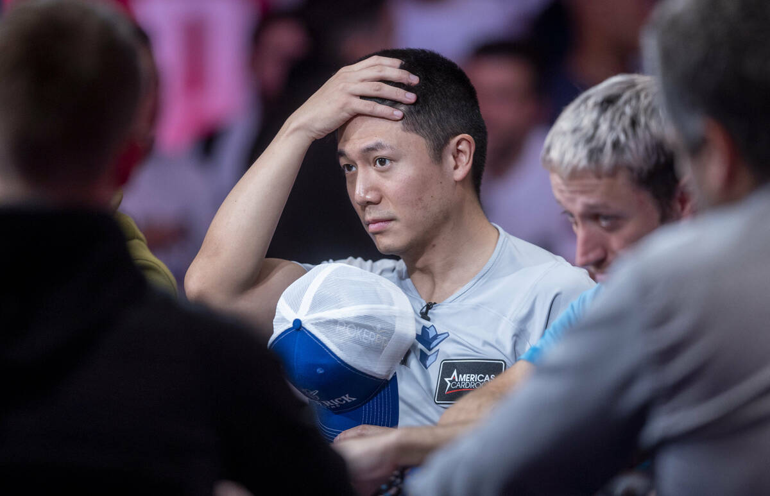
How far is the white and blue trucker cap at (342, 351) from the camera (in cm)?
498.5
